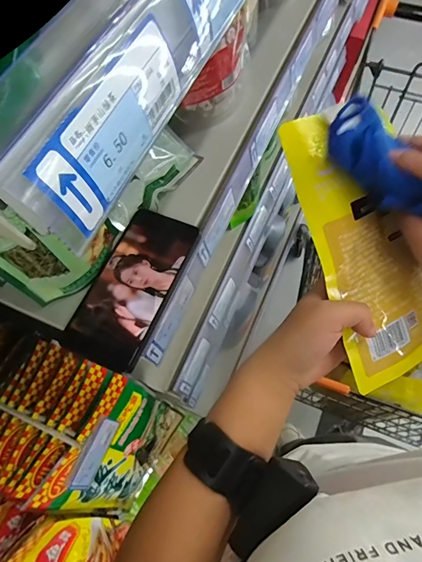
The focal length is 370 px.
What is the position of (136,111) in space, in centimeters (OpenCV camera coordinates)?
(-3.3, -7.5, 16.3)

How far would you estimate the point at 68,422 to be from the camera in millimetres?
490

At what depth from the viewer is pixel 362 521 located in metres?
0.187

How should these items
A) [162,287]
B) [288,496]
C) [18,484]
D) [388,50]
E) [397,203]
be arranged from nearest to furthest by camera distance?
[288,496] < [397,203] < [162,287] < [18,484] < [388,50]

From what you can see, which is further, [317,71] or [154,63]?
[317,71]

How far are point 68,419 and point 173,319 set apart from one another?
23.3 cm

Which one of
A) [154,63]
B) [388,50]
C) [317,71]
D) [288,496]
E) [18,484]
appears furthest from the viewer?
[317,71]

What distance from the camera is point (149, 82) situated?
0.544 feet

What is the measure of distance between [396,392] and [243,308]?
1.544 feet

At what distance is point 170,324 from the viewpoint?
1.252 ft

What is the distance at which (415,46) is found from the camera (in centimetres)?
76.2

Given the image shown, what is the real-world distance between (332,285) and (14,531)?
1.845ft

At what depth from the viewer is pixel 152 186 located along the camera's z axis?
418mm

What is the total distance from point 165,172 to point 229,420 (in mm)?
278

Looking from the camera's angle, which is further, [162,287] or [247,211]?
[247,211]

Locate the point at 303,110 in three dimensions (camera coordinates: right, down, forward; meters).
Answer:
(0.217, -0.400, 0.864)

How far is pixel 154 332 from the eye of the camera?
359 millimetres

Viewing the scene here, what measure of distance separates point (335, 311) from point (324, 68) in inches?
32.90

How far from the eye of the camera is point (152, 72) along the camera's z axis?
166mm

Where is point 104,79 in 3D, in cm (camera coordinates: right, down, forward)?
(-4.2, -8.0, 14.6)

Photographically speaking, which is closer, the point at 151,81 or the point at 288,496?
the point at 151,81

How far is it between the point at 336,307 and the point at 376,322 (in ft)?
0.157

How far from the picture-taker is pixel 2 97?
13.1 centimetres
